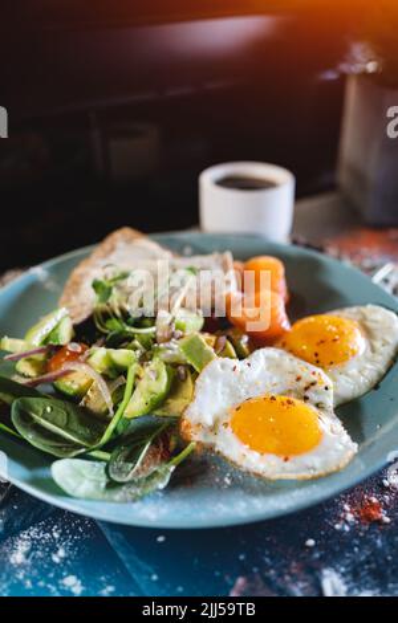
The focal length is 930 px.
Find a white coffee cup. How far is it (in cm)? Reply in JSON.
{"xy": [247, 202], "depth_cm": 72.0}
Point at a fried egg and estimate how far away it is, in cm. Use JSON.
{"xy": [268, 416], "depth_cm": 51.8}
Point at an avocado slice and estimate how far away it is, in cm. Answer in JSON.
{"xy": [150, 389], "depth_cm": 53.8}
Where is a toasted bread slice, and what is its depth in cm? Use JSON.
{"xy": [135, 257], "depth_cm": 68.4}
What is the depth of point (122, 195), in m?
0.87
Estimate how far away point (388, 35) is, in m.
0.79
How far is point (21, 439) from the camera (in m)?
0.52
